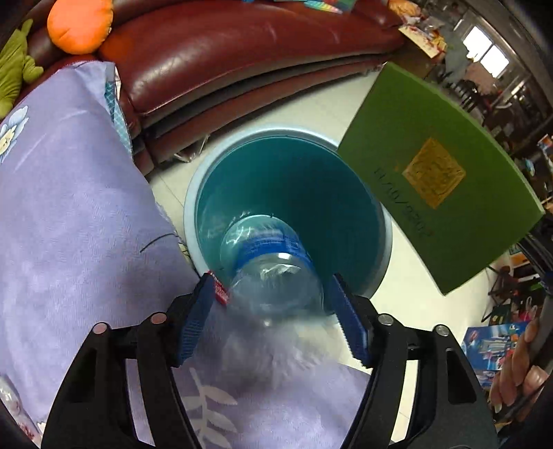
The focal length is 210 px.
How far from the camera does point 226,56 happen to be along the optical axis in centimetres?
35.5

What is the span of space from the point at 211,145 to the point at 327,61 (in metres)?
0.575

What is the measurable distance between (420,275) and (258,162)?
2.800 ft

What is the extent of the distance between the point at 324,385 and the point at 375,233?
0.603 ft

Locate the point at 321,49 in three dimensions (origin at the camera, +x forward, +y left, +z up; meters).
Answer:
(0.516, -0.173, 0.585)

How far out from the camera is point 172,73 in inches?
12.09

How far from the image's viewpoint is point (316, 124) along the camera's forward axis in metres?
0.850

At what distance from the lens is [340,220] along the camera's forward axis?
1.039 ft

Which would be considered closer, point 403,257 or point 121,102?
point 121,102

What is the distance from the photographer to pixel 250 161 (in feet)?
0.839

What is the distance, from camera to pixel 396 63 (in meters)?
1.065

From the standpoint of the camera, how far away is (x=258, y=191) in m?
0.312

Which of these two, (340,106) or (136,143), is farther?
(340,106)

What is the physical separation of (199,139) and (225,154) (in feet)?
1.398

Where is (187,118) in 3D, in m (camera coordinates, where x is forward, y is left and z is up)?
(0.453, 0.205, 0.264)

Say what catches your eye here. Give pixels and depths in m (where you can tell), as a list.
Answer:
- bottle (272, 269)
- red sofa (225, 48): 0.342 m
- bin (194, 193): 0.193 m
- green box (439, 180)

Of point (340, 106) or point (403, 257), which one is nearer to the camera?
point (403, 257)

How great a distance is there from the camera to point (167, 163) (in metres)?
0.660
